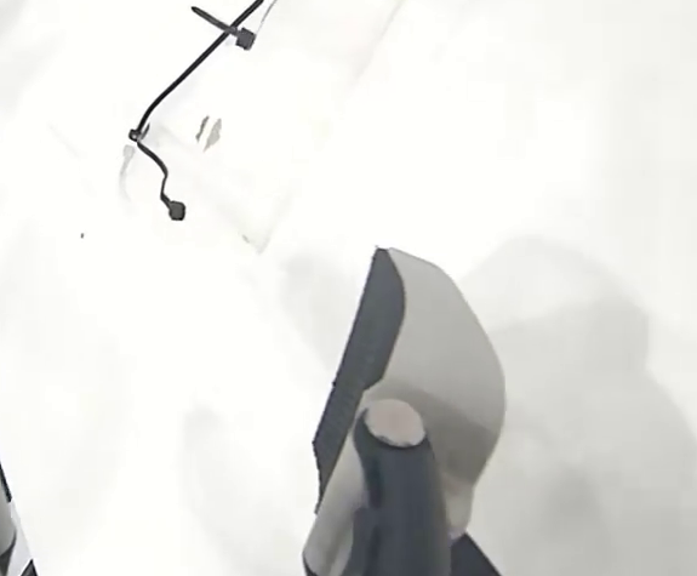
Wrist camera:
real distance the spot at (236,394) to the spot at (644,118): 14.0cm.
the spot at (367,351) camera range: 9.5cm.
depth at the spot at (644,118): 13.8cm.
direct distance the spot at (367,351)–the spot at (692,164): 8.2cm.
farther from camera (the spot at (692,164) vs the spot at (220,518)): The spot at (220,518).
far object the spot at (466,416) vs the spot at (236,394): The spot at (236,394).
the spot at (96,284) z-depth: 25.3cm.
distance between the spot at (220,518) and the spot at (96,284): 11.8cm.
